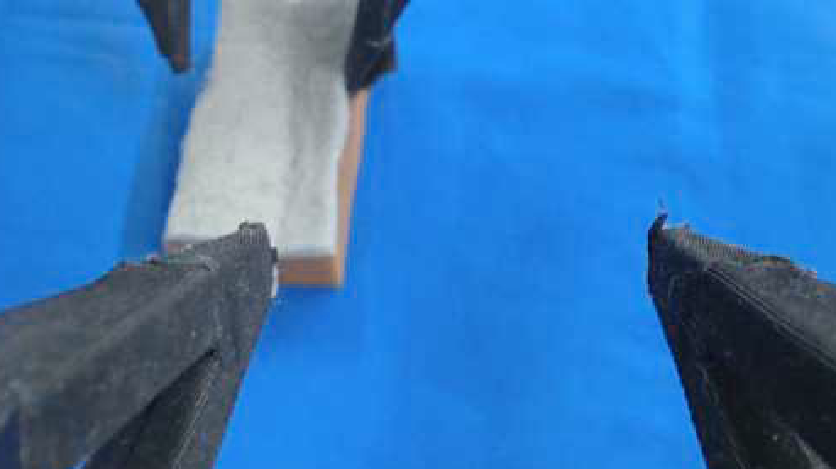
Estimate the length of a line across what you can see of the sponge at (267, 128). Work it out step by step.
Physical span: about 5.5 cm
Edges: (191, 117), (360, 143)
Span in the image = sqrt((360 - 191)^2 + (143 - 117)^2) = 171 px
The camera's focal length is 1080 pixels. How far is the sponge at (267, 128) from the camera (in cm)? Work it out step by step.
Depth = focal length * physical span / span in the image = 1080 * 5.5 / 171 = 34.7 cm
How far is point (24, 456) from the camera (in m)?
0.092
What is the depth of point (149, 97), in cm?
38.4
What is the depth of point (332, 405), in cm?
32.9
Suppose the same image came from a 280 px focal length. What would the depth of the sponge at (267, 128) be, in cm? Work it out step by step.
Depth = focal length * physical span / span in the image = 280 * 5.5 / 171 = 9.0 cm
